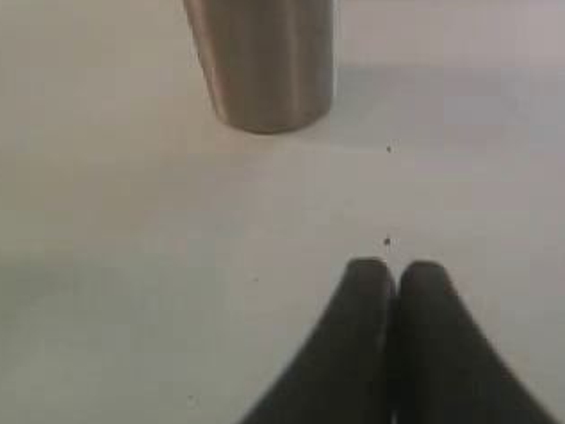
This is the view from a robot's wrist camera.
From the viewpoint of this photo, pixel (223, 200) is 37.8 cm away.
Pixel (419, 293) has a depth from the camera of 11.0 cm.
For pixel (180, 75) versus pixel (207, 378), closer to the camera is pixel (207, 378).
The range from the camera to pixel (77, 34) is 49.6 cm.
